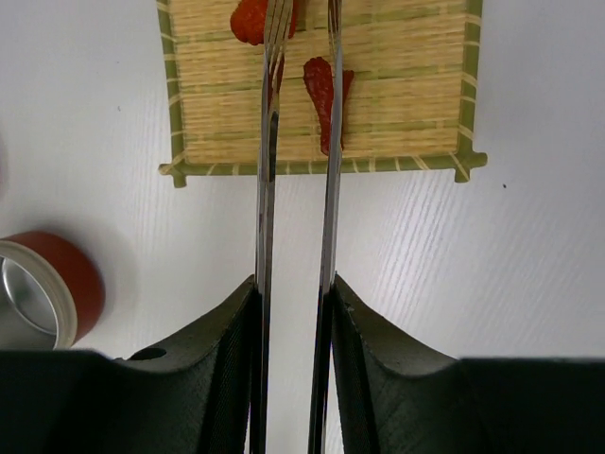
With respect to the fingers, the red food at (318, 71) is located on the right.
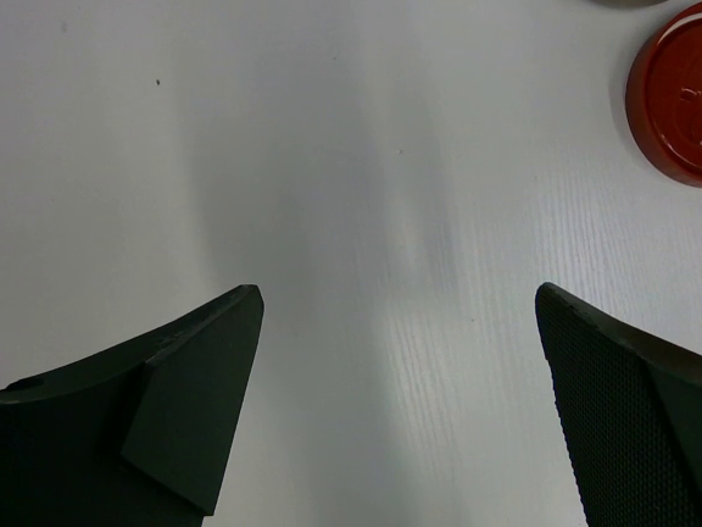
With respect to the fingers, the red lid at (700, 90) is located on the right.
